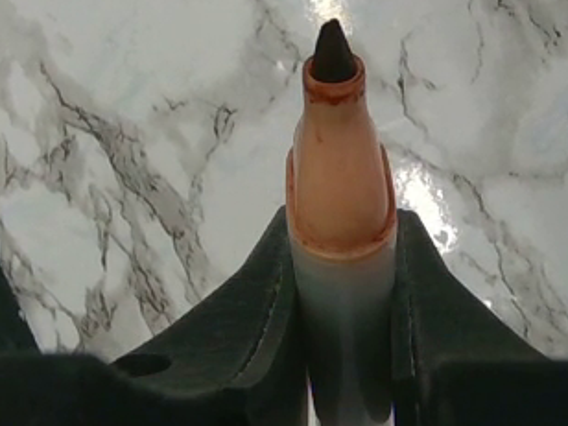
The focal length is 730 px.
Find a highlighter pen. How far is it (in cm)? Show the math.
Location: (342, 211)
Endpoints: (292, 255), (393, 255)
Size in pixels = 393 - 292 = 101 px
Real size ≈ 1.4 cm
Depth = focal length * real size / size in pixels = 730 * 1.4 / 101 = 10.1 cm
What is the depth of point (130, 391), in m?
0.041
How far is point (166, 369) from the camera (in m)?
0.072
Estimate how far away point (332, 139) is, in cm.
8.7
